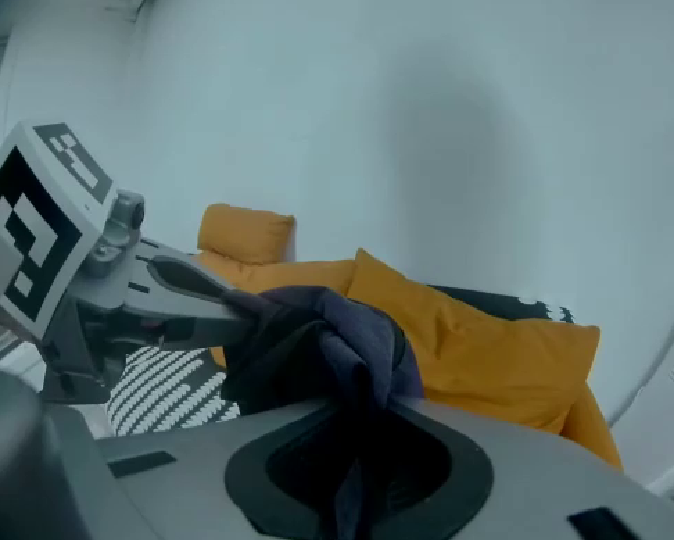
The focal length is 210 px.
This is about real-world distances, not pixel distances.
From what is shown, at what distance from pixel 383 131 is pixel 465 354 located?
484 millimetres

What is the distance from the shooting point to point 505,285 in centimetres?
38.5

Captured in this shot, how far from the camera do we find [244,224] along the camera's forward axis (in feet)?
2.01

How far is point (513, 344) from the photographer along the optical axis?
0.25 metres

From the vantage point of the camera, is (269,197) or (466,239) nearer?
(466,239)

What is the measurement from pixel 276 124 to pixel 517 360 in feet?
2.58

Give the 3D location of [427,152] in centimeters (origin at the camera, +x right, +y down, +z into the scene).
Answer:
(18.5, -25.7, 39.1)

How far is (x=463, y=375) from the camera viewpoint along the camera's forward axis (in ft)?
0.86

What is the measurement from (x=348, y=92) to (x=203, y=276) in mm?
519

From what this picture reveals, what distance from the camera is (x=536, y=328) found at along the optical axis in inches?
10.22

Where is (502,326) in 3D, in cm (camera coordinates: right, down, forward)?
(28.1, 9.5, 28.1)

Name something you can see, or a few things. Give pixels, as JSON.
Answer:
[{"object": "backpack", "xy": [326, 333]}]

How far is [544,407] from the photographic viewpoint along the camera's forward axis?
7.36 inches

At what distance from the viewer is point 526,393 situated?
207mm

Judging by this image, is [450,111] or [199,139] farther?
[199,139]

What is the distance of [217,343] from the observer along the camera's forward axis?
0.14m

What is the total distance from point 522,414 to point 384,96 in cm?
66.5

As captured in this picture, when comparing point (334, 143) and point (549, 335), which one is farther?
point (334, 143)
